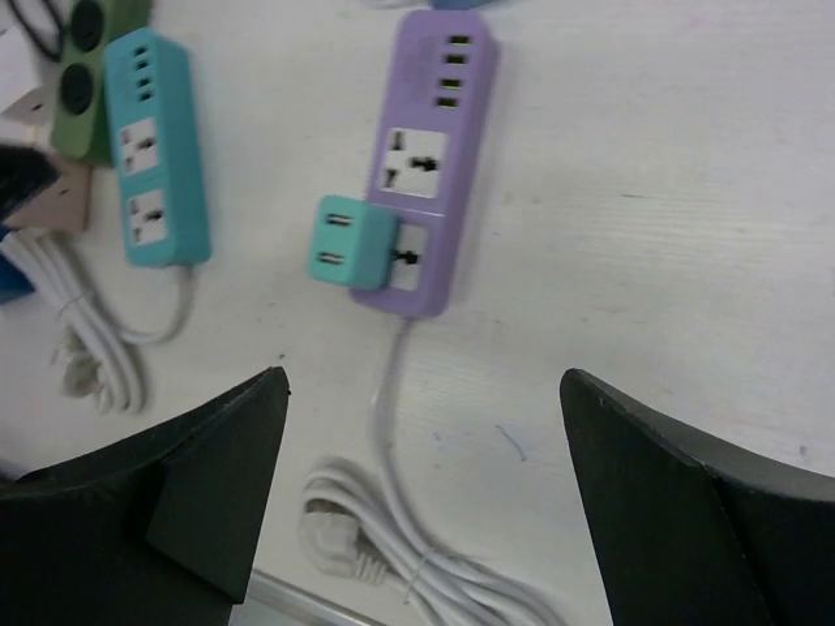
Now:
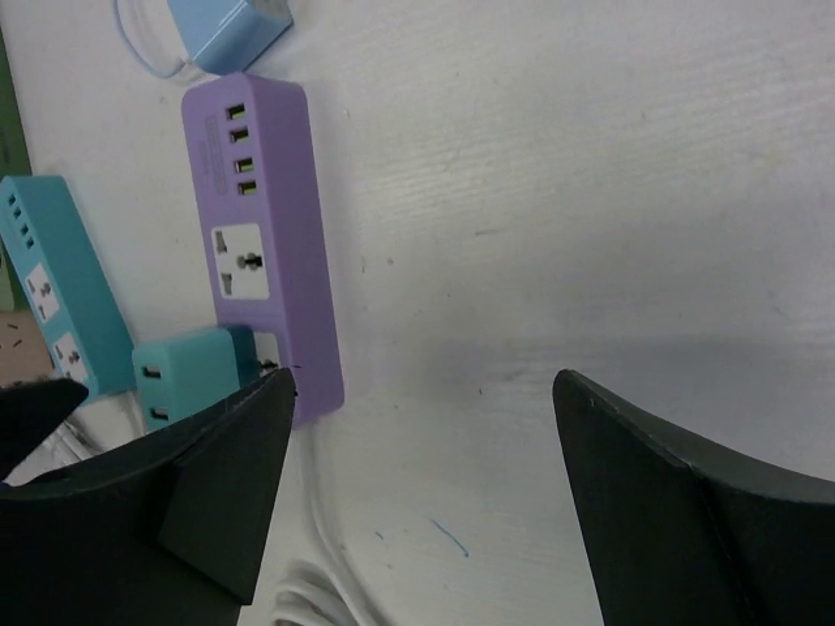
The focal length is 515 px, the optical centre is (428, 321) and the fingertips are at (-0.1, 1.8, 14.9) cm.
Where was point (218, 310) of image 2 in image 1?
[369, 198]
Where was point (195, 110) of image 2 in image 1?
[415, 28]
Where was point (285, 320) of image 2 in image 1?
[443, 219]
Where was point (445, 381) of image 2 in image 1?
[554, 307]
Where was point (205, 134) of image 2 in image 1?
[417, 50]
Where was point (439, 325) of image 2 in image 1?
[564, 260]
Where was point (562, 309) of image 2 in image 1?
[679, 267]
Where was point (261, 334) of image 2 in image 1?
[411, 227]
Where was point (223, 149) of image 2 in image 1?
[433, 66]
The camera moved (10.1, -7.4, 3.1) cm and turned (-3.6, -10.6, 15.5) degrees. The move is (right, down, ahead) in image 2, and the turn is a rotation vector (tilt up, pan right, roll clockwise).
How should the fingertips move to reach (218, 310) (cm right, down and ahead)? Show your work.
Match in image 1: (369, 198)
Lens distortion: small
With the camera's turn undone = (369, 198) rotated by (3.6, 10.6, -15.5) degrees = (428, 173)
Parallax in x = 428 − 218 = 210 px
Pixels from centre = 428 − 428 = 0 px
Depth = (focal length × move right − pixels from centre × move ahead) / parallax = (515 × 10.1 − 0 × 3.1) / 210 = (5201.5 − 0) / 210 = 5201.5 / 210 = 24.8 cm
Right of the camera = (x − centre x) × depth / focal length = (218 − 428) × 24.8 / 515 = -10.1 cm
Down from the camera = (y − centre y) × depth / focal length = (310 − 321) × 24.8 / 515 = -0.5 cm
From the fingertips = (right, down, depth) − fingertips = (-10.1, -0.5, 24.8) − (-0.1, 1.8, 14.9) = (-10.0, -2.3, 9.9) cm
Between the fingers? no
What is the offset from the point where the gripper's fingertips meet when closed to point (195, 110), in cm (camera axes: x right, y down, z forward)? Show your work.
Match in image 1: (415, 28)
Lens distortion: small
With the camera's turn undone = (415, 28) rotated by (3.6, 10.6, -15.5) degrees = (425, -14)
Parallax in x = 425 − 195 = 230 px
Pixels from centre = 425 − 428 = -3 px
Depth = (focal length × move right − pixels from centre × move ahead) / parallax = (515 × 10.1 − (-3) × 3.1) / 230 = (5201.5 − (-9.3)) / 230 = 5210.8 / 230 = 22.7 cm
Right of the camera ≈ -10.4 cm
Down from the camera ≈ -9.4 cm
From the fingertips = (right, down, depth) − fingertips = (-10.4, -9.4, 22.7) − (-0.1, 1.8, 14.9) = (-10.3, -11.2, 7.8) cm
Between the fingers? no
